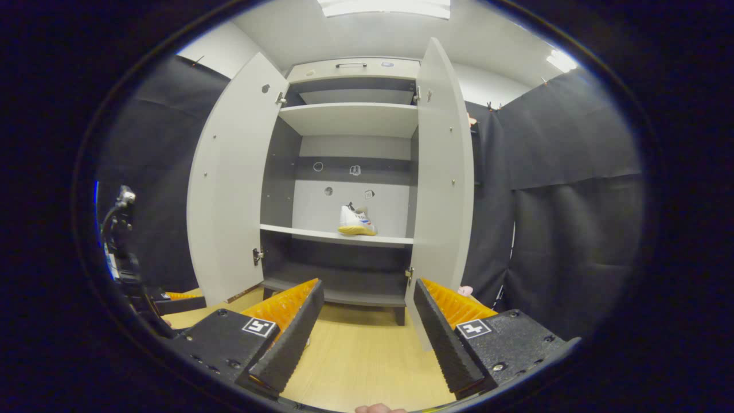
How far is the spot at pixel x=465, y=277 from where the picture was taken?
A: 1.82 m
B: 0.28 m
C: 0.52 m
D: 0.97 m
Answer:
D
What is the depth value of the spot at pixel x=257, y=241?
A: 3.30 m
B: 0.93 m
C: 1.75 m
D: 0.49 m
Answer:
D
is the camera less than 0.4 m away from the spot at pixel x=510, y=249
A: Yes
B: No
Answer:
B
How far would I have to move to get from the spot at pixel x=515, y=190 to the spot at pixel x=273, y=310 in a straight line?
A: 0.90 m
B: 1.91 m
C: 1.31 m
Answer:
C
